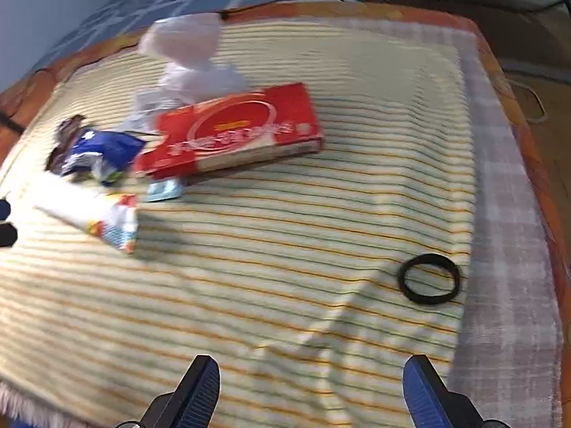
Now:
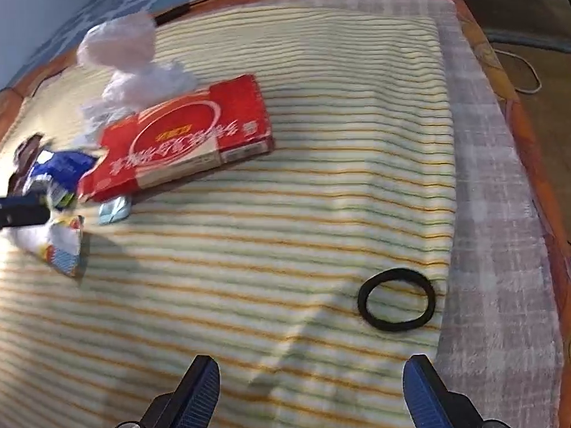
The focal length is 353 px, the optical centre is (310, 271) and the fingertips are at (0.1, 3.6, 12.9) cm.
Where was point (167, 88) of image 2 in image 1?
[221, 86]
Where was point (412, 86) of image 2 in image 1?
[438, 107]
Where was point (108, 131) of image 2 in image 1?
[164, 117]
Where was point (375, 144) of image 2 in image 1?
[409, 153]
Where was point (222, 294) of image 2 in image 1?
[276, 267]
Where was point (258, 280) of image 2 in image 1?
[309, 257]
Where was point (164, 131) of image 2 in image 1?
[222, 123]
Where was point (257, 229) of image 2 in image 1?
[307, 215]
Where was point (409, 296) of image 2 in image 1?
[438, 278]
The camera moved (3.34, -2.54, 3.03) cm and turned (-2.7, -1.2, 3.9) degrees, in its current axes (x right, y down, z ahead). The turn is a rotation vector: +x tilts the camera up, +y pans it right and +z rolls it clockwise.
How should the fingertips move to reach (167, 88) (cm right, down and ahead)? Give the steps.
In image 1: (221, 86)
Lens distortion: too large to triangulate
Depth by eye ≈ 25.1 cm
Right of the camera ≈ -12.1 cm
Down from the camera ≈ -15.4 cm
Offset = (right, down, depth) - fingertips = (-12.1, -15.4, 25.1) - (0.1, 3.6, 12.9) = (-12.2, -19.0, 12.2) cm
Is that point where the fingertips would close? no
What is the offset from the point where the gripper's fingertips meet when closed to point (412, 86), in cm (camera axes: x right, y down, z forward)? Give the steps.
In image 1: (438, 107)
Lens distortion: too large to triangulate
Depth by eye ≈ 24.8 cm
Right of the camera ≈ 8.2 cm
Down from the camera ≈ -14.9 cm
Offset = (right, down, depth) - fingertips = (8.2, -14.9, 24.8) - (0.1, 3.6, 12.9) = (8.1, -18.5, 11.9) cm
Is that point where the fingertips would close? no
